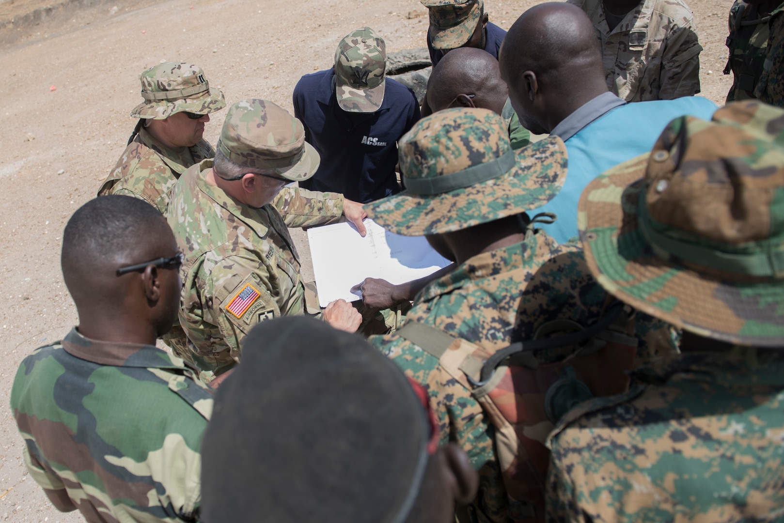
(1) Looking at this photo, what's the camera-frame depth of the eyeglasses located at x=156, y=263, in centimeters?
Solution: 104.9 cm
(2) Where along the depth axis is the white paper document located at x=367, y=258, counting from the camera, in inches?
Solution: 61.9 in
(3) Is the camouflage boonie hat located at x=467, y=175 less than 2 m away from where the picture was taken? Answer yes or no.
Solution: Yes
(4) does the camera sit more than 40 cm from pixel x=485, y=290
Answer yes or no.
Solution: Yes
